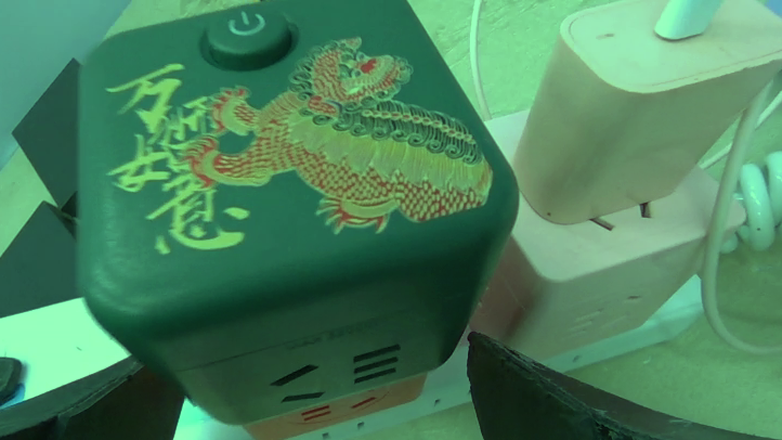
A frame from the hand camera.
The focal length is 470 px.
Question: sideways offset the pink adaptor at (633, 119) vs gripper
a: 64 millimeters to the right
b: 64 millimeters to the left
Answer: a

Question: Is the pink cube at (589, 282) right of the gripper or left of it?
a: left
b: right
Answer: b

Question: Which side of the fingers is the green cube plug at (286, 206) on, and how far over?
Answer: 5 millimeters to the left

